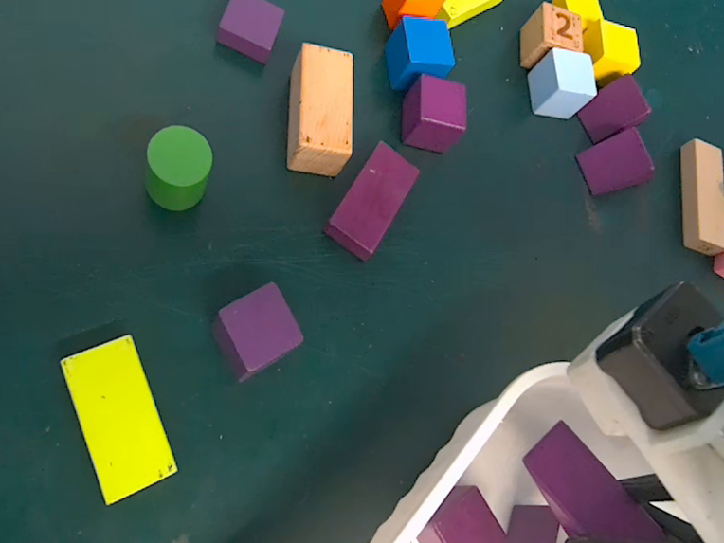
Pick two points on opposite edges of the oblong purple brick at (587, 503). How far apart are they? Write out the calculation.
Actual size ≈ 3.0 cm
Edges: (563, 527), (614, 478)
Apparent size = √((614 - 563)² + (527 - 478)²) = 71 px
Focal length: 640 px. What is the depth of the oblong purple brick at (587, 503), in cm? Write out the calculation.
Depth = focal length × actual size / apparent size = 640 × 3.0 / 71 = 27.0 cm
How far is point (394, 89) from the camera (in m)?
0.386
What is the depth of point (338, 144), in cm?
32.7
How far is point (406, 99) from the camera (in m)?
0.371
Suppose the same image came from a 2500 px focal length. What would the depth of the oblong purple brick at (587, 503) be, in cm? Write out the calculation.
Depth = focal length × actual size / apparent size = 2500 × 3.0 / 71 = 105.6 cm
